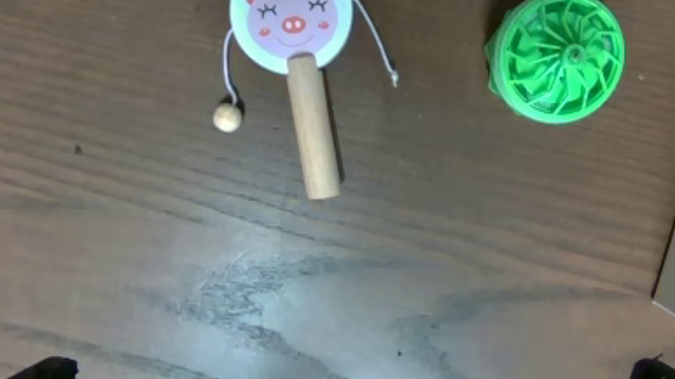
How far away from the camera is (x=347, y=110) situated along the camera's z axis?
24.7 centimetres

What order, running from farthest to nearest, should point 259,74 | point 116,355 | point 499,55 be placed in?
point 116,355 → point 259,74 → point 499,55

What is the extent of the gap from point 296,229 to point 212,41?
0.294 ft

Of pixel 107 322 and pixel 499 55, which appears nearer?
pixel 499 55

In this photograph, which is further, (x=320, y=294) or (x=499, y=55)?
(x=320, y=294)

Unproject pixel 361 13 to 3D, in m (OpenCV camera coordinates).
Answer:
(0.010, -0.075, 0.240)

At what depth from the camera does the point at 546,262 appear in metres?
0.26

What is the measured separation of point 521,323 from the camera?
26.7cm

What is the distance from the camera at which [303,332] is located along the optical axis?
266mm

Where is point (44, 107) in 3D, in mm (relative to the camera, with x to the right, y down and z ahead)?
(-126, -35, 245)

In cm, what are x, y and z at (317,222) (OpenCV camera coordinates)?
(-0.9, 1.5, 25.6)

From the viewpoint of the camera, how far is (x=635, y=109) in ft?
0.82

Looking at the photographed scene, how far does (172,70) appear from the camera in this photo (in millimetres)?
243

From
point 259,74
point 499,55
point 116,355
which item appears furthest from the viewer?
point 116,355

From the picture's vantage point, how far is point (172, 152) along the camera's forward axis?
25.0cm

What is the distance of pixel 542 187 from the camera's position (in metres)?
0.26

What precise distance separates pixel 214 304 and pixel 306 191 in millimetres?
69

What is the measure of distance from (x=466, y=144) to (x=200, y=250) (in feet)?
0.42

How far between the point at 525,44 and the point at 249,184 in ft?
0.42

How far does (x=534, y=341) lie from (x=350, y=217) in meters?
0.11

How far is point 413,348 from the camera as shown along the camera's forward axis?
10.56 inches

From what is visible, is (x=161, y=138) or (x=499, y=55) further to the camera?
(x=161, y=138)
